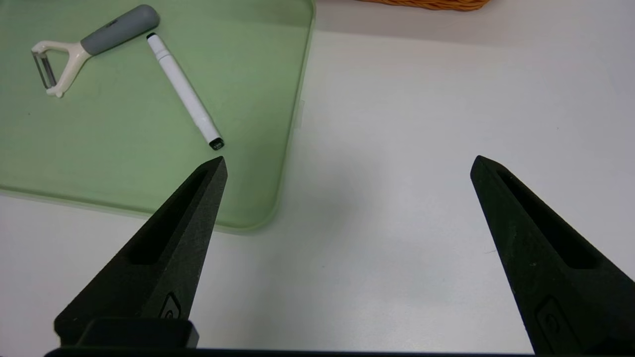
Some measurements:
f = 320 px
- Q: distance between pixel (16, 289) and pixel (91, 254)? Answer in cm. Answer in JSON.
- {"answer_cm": 7.4}
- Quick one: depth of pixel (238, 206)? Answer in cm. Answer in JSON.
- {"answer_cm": 30.4}
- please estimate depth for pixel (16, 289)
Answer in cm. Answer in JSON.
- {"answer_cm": 29.8}
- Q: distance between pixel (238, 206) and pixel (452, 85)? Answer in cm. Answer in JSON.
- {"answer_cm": 24.3}
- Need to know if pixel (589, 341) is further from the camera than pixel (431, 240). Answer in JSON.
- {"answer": false}
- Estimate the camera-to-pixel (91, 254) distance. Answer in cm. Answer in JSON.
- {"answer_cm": 30.2}
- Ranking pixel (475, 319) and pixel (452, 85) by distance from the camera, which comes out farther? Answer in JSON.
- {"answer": "pixel (452, 85)"}
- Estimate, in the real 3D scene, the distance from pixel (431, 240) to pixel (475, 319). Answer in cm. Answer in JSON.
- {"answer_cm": 7.2}
